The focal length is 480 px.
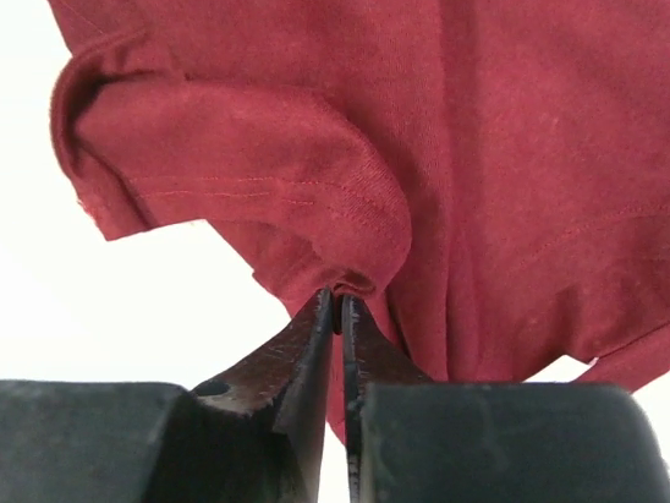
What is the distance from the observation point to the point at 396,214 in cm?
16.6

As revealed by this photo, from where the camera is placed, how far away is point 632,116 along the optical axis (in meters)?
0.18

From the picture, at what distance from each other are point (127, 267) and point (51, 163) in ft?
0.19

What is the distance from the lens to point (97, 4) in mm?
170

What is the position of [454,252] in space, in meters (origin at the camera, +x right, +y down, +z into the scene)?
(0.049, 0.000, 0.197)

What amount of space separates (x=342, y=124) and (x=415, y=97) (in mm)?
27

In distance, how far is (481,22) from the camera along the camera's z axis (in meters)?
0.18

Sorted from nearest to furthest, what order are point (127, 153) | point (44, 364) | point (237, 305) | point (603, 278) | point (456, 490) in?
1. point (456, 490)
2. point (127, 153)
3. point (603, 278)
4. point (237, 305)
5. point (44, 364)

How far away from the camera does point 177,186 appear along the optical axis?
0.619 ft

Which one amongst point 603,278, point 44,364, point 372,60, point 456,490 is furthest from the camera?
point 44,364

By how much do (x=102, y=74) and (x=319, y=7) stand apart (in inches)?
3.25

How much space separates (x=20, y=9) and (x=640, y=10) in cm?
24.2

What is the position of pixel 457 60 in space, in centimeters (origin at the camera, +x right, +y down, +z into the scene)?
(4.8, -7.4, 18.3)

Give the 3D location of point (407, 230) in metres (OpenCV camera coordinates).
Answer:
(0.026, -0.007, 0.170)

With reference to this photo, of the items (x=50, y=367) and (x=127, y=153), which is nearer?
(x=127, y=153)

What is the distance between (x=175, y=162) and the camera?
18.3 cm

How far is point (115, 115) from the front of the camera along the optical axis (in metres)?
0.17

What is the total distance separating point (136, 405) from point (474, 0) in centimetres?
18.7

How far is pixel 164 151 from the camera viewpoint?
0.18 metres

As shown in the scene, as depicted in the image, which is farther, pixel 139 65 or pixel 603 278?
pixel 603 278

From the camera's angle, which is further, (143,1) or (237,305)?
(237,305)

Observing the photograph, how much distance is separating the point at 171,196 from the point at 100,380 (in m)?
0.13

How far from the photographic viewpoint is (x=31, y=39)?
7.84 inches
